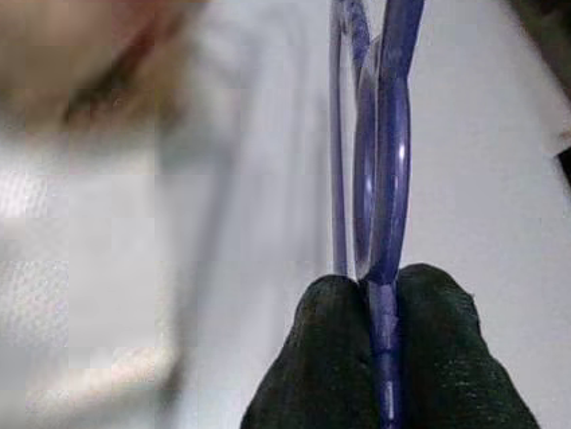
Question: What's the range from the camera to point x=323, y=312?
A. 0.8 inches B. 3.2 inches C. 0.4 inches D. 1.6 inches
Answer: B. 3.2 inches

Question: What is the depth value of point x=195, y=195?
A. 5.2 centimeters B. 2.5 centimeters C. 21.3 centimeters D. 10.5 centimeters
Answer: C. 21.3 centimeters

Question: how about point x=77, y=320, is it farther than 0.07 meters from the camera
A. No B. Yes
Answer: B. Yes

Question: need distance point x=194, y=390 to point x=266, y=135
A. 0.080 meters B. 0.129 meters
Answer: B. 0.129 meters

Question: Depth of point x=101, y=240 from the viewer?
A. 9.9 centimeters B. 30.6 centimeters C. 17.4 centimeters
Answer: C. 17.4 centimeters

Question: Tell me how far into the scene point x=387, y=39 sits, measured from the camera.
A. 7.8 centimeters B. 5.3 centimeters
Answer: A. 7.8 centimeters

